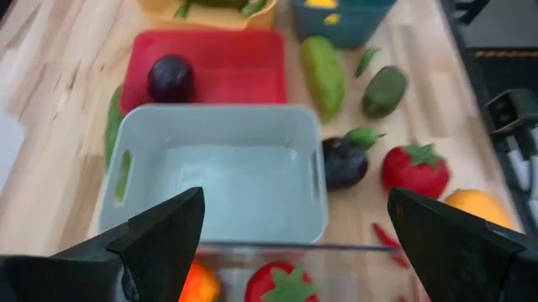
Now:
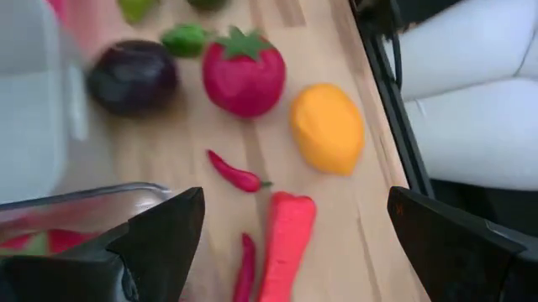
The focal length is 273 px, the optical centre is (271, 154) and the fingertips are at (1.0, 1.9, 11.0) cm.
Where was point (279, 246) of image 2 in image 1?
out of view
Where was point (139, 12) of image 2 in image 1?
[331, 115]
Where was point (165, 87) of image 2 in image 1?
[361, 174]
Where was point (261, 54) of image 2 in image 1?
[436, 164]
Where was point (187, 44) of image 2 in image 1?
[365, 143]
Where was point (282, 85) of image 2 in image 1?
[445, 187]
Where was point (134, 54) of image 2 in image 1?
[347, 150]
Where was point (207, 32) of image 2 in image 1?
[377, 134]
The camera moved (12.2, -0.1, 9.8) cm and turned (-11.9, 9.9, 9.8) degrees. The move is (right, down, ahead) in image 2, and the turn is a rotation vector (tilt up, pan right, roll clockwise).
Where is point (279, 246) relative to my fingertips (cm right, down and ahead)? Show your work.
Match in image 1: out of view, so can't triangulate
Depth by eye: about 19.8 cm
Right of the camera = (x - centre x) * depth / focal length = (279 - 271) * 19.8 / 273 = 0.6 cm
Down from the camera = (y - centre y) * depth / focal length = (246 - 154) * 19.8 / 273 = 6.7 cm
From the fingertips = (right, down, depth) - fingertips = (0.6, 6.7, 19.8) - (1.0, 1.9, 11.0) = (-0.4, 4.8, 8.8) cm
Would closing now pinch that exact spot? no
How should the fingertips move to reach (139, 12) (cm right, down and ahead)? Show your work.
Match in image 1: (331, 115)
Lens distortion: small
Without the rotation = (331, 115) rotated by (11.9, -9.9, -9.8) degrees = (272, 50)
Shift in x = 272 - 139 = 133 px
Pixels from centre = 272 - 271 = 1 px
Depth = (focal length * move right - pixels from centre * move ahead) / shift = (273 * 12.2 - 1 * 9.8) / 133 = (3330.6 - 9.8) / 133 = 3320.8 / 133 = 25.0 cm
Right of the camera: about -12.3 cm
Down from the camera: about -13.2 cm
From the fingertips = (right, down, depth) - fingertips = (-12.3, -13.2, 25.0) - (1.0, 1.9, 11.0) = (-13.3, -15.1, 14.0) cm
Would closing now pinch that exact spot? no
